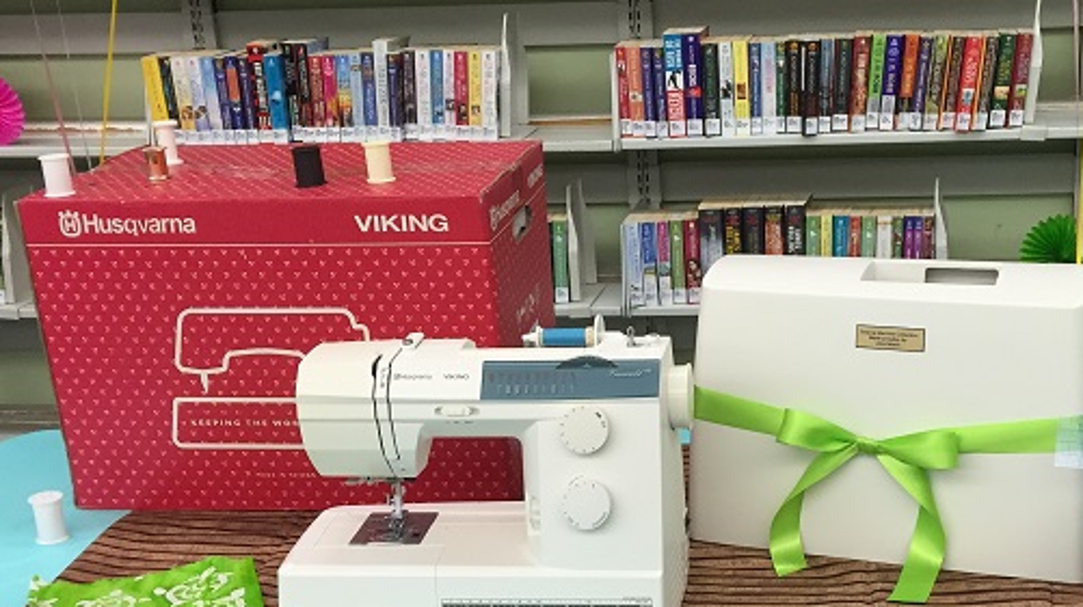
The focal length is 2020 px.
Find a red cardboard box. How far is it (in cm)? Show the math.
Location: (264, 299)
Opposite edges: (52, 368), (545, 234)
Apparent size = √((545 - 52)² + (368 - 234)²) = 511 px
Real size ≈ 55.2 cm
Distance = focal length × real size / apparent size = 2020 × 55.2 / 511 = 218.2 cm
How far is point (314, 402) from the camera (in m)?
1.98
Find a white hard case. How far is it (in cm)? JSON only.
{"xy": [902, 394], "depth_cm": 204.2}
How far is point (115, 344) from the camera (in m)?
2.20
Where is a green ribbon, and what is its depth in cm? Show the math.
Location: (896, 463)
Opposite edges: (697, 415), (1051, 450)
Apparent size = √((1051 - 697)² + (450 - 415)²) = 356 px
Real size ≈ 36.5 cm
Distance = focal length × real size / apparent size = 2020 × 36.5 / 356 = 207.1 cm
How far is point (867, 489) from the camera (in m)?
2.09
